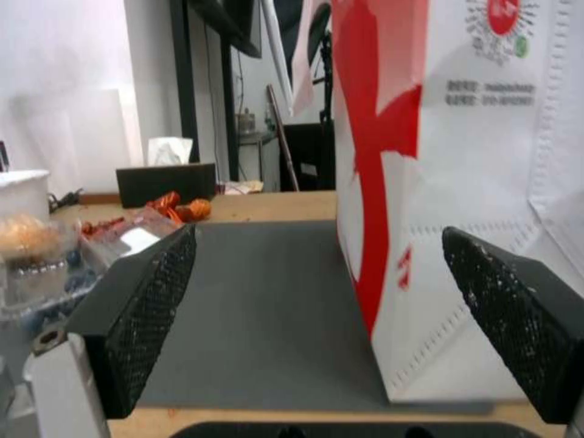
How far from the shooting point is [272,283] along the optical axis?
0.381m

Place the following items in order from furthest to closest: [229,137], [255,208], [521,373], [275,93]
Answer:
[275,93]
[229,137]
[255,208]
[521,373]

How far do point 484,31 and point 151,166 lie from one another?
733mm

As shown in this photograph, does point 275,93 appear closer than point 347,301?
No

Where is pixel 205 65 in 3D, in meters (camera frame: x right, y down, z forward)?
(-0.349, -0.463, 1.181)

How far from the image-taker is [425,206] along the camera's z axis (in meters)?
0.176

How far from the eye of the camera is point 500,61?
0.527ft

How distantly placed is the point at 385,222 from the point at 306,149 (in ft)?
8.453

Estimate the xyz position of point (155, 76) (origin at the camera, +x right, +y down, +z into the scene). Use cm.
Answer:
(-42.3, -32.8, 90.4)

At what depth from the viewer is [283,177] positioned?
9.322 ft

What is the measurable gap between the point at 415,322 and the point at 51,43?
41.09 inches

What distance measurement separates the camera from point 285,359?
10.17 inches

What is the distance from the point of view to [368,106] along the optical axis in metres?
0.212

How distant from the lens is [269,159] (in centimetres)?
226.4

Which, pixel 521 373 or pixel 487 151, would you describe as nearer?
pixel 521 373

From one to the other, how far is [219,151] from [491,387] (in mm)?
1282

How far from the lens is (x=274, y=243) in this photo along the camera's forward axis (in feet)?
1.640

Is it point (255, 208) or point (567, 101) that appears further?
point (255, 208)

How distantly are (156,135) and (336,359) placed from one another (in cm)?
86.0

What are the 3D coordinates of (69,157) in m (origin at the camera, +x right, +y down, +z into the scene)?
(-0.659, -0.134, 0.860)

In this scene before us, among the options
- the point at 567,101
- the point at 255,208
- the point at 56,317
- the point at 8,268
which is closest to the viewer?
the point at 567,101

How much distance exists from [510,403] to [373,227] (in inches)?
5.11

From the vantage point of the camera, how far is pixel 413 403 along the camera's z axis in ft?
0.669
